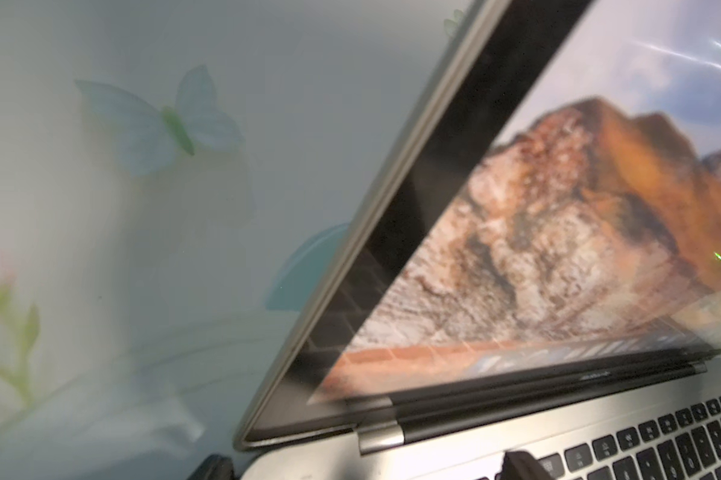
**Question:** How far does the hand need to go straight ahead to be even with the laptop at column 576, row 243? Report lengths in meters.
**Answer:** 0.010 meters

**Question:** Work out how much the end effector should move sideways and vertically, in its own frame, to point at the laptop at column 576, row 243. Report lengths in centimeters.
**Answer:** 4.2 centimeters right; 4.9 centimeters up

